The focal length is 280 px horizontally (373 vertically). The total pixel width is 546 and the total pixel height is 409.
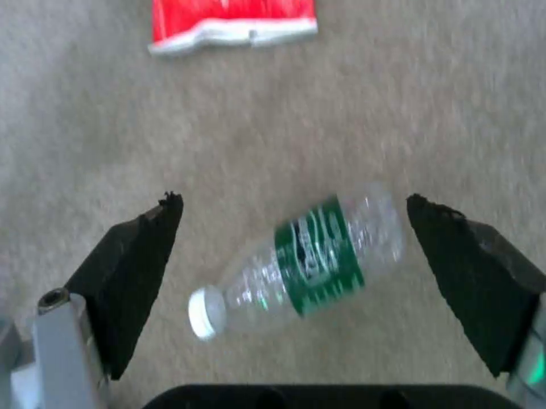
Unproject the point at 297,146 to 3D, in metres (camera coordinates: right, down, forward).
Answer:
(0.023, -0.041, 0.261)

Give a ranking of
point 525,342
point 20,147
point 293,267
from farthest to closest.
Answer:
1. point 20,147
2. point 293,267
3. point 525,342

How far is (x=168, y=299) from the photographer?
277 mm

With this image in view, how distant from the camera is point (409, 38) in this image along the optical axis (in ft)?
0.813

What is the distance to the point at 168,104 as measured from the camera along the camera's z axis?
0.283 meters

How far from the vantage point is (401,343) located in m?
0.240

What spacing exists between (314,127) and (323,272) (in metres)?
0.111

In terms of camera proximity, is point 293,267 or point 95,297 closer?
point 95,297

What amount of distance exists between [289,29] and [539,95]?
8.46 inches

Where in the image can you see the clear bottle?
(301, 264)

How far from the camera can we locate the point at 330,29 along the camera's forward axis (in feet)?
0.851

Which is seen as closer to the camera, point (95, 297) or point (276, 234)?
point (95, 297)

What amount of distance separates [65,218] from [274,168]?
0.231 metres

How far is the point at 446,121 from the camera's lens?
0.789 feet

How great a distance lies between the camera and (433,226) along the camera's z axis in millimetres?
105

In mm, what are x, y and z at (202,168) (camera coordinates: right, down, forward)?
(-70, -28, 275)

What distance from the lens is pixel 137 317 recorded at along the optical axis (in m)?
0.090

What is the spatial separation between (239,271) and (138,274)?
143 millimetres
